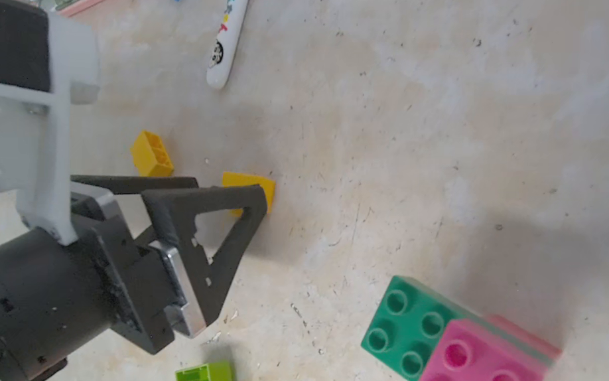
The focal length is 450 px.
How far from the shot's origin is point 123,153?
30.5cm

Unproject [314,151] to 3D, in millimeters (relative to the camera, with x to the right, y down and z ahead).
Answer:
(6, -17, 253)

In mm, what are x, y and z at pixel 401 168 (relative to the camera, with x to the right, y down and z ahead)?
(50, -8, 234)

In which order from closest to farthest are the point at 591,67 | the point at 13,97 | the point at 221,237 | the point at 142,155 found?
1. the point at 13,97
2. the point at 591,67
3. the point at 221,237
4. the point at 142,155

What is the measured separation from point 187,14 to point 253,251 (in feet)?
0.441

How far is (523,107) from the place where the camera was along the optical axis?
0.700ft

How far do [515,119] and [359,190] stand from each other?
3.14 inches

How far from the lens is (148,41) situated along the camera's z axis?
0.980ft

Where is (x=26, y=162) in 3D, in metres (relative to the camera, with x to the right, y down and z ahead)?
(-0.108, -0.008, 0.183)

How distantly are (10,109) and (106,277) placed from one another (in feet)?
0.226

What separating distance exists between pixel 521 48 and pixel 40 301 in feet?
0.765

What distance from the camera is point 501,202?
0.214m

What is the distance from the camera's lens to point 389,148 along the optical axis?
0.778 feet

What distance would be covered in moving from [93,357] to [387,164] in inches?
9.68

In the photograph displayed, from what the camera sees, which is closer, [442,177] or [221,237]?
[442,177]

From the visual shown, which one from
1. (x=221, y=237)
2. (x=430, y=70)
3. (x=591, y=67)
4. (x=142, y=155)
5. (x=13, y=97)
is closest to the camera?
(x=13, y=97)

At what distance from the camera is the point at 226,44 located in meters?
0.276

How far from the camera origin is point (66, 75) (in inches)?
7.22

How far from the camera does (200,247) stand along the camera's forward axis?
21.0 centimetres

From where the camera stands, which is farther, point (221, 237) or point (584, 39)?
point (221, 237)

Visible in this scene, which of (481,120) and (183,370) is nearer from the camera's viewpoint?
(481,120)

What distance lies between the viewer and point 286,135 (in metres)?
0.260

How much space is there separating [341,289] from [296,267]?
30 mm
